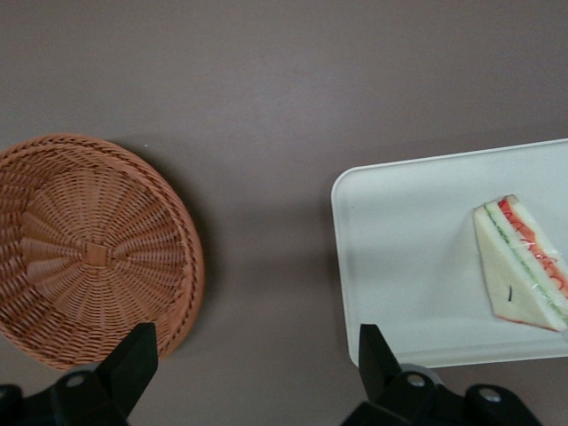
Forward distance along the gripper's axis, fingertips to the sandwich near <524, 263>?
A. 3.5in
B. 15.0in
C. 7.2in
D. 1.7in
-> C
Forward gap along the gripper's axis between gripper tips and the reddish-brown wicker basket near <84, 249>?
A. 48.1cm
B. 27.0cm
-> B
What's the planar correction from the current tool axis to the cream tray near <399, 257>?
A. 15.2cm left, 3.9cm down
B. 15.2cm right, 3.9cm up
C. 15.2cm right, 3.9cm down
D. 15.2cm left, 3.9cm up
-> C
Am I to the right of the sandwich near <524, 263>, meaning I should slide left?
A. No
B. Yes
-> A
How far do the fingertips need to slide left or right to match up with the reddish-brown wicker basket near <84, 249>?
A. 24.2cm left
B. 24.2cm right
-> A
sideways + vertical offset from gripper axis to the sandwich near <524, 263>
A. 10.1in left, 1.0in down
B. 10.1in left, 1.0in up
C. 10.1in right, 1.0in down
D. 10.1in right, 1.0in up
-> C
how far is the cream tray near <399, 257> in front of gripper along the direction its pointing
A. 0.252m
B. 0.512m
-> A
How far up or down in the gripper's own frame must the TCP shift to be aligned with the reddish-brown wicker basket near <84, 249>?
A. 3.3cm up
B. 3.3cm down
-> B
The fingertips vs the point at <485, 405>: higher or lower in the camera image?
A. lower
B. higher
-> B
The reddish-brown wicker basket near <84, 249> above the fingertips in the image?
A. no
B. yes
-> B
